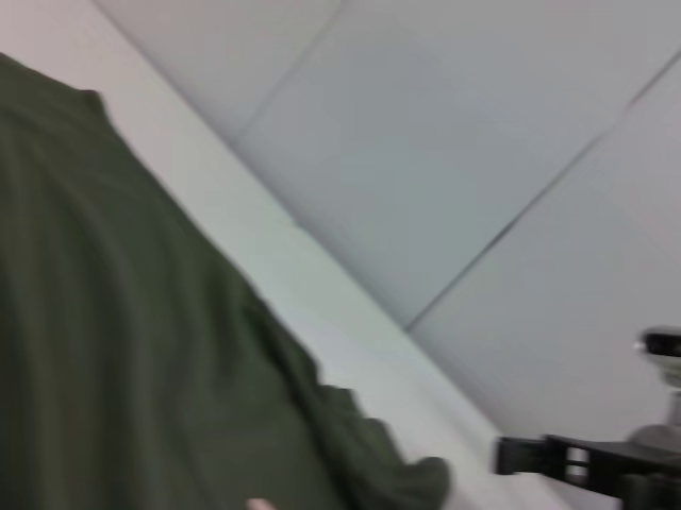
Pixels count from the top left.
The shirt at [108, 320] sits 38 cm from the camera.
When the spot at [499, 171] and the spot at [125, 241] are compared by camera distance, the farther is the spot at [499, 171].
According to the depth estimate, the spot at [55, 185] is 48 cm from the camera.
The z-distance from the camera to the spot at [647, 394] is 79 cm.
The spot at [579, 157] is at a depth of 83 cm.
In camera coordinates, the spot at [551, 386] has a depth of 83 cm.
